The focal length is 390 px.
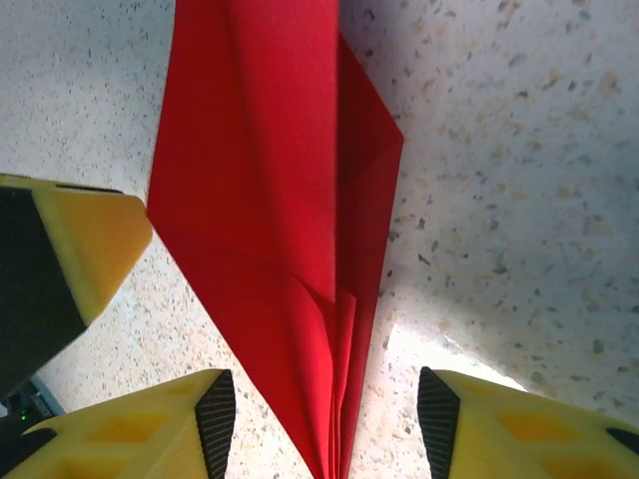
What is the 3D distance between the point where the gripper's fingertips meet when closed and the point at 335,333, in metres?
0.026

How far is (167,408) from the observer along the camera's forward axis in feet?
0.229

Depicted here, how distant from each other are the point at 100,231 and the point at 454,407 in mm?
96

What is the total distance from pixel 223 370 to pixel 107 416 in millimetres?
25

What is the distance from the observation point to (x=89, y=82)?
0.244 metres

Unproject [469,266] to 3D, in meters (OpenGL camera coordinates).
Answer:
(0.040, -0.006, -0.104)

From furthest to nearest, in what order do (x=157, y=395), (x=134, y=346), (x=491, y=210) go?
(x=134, y=346) → (x=491, y=210) → (x=157, y=395)

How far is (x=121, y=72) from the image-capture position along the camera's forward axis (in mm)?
216

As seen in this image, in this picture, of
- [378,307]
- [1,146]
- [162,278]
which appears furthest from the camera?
[1,146]

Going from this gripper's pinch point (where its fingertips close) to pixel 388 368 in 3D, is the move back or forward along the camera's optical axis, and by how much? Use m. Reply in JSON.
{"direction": "forward", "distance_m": 0.031}

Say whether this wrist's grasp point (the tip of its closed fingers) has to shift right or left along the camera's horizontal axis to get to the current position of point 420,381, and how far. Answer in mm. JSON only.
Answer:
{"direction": "right", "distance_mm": 22}

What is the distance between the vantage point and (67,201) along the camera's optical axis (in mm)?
93

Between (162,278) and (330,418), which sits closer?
(330,418)

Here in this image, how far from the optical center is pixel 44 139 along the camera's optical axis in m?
0.309

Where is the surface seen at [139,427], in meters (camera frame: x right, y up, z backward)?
(-0.032, -0.033, -0.069)

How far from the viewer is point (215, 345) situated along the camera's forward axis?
18.5cm

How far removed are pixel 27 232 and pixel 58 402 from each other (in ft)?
1.208

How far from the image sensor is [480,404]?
0.070 metres

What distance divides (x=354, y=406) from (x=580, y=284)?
0.254ft

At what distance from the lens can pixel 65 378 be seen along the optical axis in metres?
0.343

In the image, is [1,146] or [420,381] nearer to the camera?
[420,381]

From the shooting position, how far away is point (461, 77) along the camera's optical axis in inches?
3.92

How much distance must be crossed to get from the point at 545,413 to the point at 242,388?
136mm

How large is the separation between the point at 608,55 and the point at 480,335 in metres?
0.070

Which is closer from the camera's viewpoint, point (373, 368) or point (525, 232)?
point (525, 232)

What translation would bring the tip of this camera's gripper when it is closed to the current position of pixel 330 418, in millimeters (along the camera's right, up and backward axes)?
(2, -21, -31)

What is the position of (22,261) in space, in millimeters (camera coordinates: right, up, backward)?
(-68, -4, -87)
